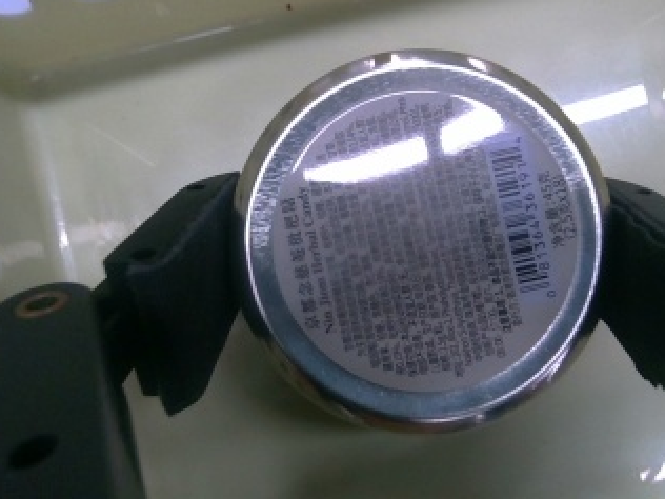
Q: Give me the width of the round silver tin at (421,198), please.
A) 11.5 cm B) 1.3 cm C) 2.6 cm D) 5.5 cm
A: D
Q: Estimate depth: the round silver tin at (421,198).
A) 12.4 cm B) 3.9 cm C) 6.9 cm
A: C
